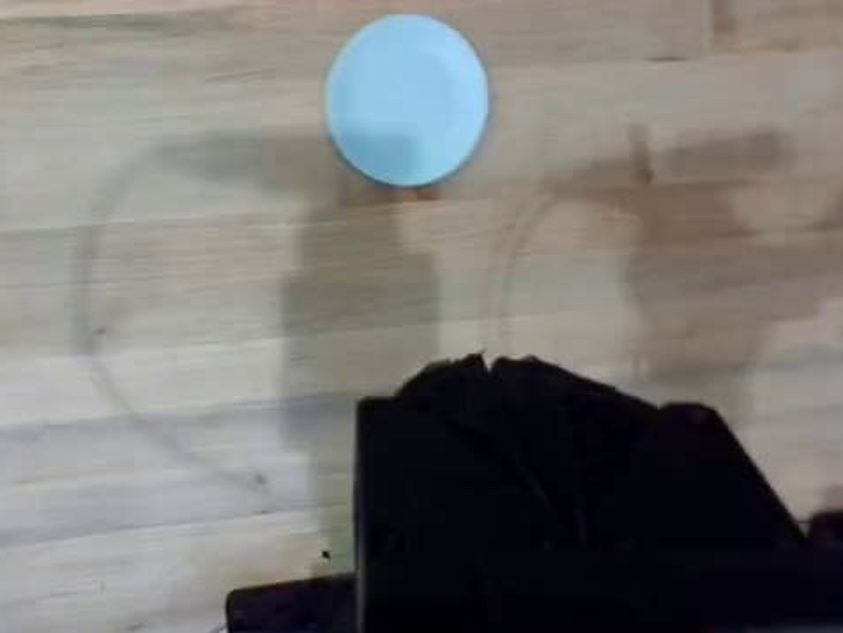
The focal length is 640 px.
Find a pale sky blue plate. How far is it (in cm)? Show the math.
Position in the image: (407, 80)
Edges: (326, 100), (488, 100)
Apparent size = 488 - 326 = 162 px
Real size ≈ 11.6 cm
Distance = focal length * real size / apparent size = 640 * 11.6 / 162 = 45.8 cm
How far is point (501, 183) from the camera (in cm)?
47.5
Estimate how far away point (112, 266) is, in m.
0.458
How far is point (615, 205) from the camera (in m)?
0.487
